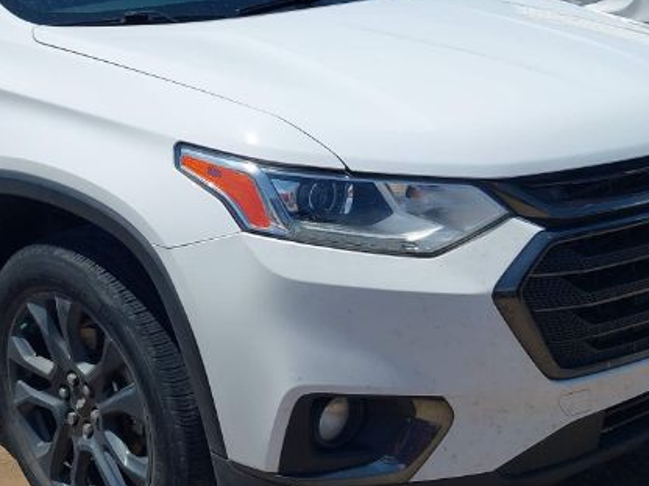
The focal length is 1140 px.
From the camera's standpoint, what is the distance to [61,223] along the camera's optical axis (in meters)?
3.10

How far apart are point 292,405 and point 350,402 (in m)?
0.15

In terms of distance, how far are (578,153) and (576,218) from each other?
151 millimetres

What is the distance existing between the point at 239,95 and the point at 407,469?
0.90 metres

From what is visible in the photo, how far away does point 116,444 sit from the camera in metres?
2.91

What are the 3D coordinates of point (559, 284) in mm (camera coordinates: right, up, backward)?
(498, -85, -2526)

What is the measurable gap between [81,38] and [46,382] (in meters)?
0.93

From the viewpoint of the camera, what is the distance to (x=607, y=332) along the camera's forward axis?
2665 mm

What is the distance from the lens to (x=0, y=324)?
3.13 metres

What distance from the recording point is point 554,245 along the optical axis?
98.1 inches

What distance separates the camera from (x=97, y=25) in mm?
3086

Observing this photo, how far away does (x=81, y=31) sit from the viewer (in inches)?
118

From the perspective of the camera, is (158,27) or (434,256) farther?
(158,27)

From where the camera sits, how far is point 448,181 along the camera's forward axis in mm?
2454

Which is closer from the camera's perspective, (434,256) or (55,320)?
(434,256)

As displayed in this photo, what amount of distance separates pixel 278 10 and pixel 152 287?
1.06 metres

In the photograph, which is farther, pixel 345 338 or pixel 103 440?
pixel 103 440

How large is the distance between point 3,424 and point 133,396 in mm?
730

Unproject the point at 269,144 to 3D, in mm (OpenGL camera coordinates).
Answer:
(-119, 212, -2445)

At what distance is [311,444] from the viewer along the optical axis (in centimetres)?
251

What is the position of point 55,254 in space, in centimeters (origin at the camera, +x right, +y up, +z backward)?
(-68, -3, -285)
